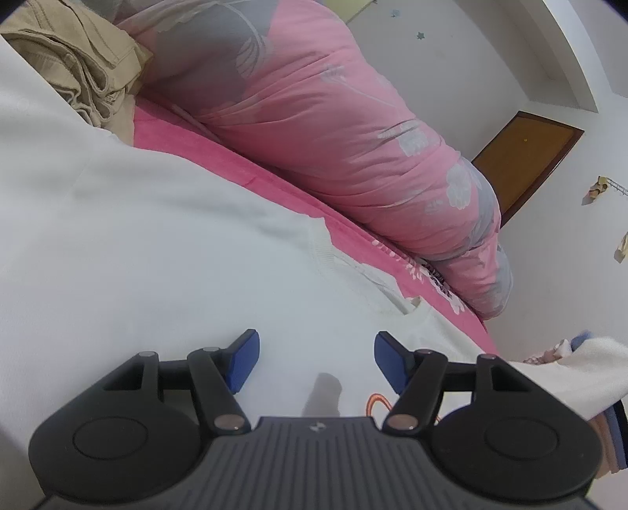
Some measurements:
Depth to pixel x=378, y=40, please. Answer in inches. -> 67.6 inches.
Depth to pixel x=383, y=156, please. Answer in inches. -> 15.0 inches.
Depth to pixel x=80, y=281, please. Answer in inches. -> 3.7 inches.
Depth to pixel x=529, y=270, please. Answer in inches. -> 55.5 inches.
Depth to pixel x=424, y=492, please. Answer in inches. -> 1.6 inches.
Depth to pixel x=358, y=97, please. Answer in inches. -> 12.6 inches.
